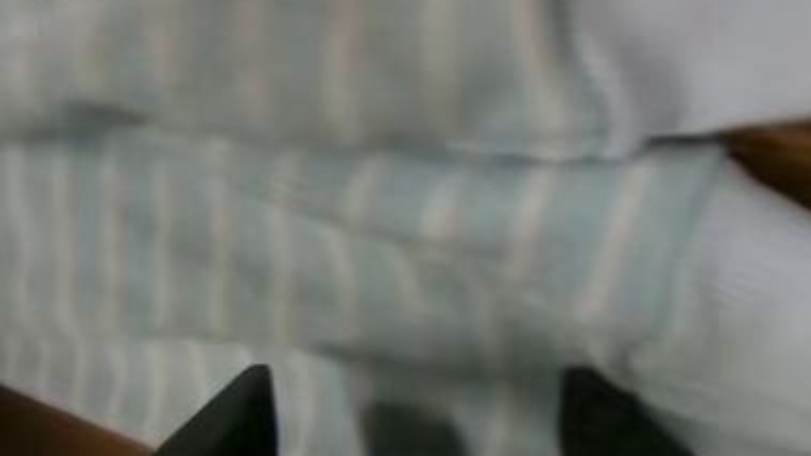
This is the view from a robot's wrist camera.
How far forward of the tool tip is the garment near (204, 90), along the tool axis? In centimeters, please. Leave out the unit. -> 2.2
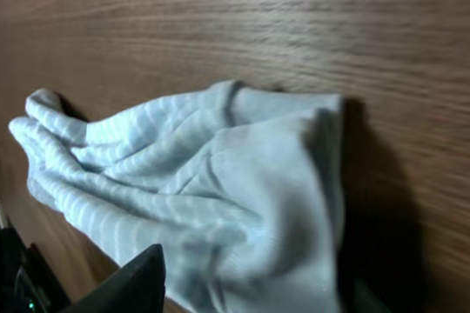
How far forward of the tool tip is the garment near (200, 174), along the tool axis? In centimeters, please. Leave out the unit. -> 2.2
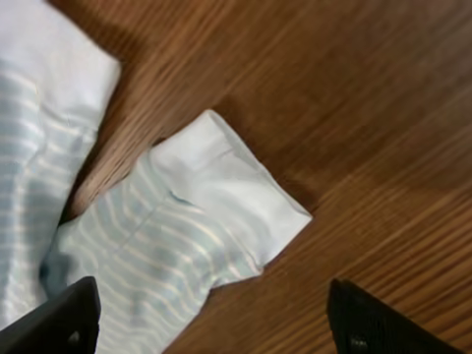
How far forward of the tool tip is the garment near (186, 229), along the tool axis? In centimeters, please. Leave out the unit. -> 6.0
